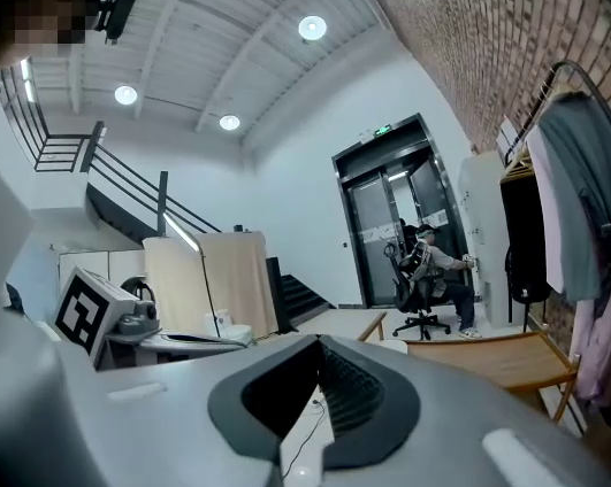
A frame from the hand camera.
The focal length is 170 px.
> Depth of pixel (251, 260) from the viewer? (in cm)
279.0
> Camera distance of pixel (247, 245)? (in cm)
280.8
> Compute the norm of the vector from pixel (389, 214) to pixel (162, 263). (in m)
3.614
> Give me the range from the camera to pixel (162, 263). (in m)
1.981
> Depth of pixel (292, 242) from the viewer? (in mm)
4139
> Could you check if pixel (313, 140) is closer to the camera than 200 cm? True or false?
false
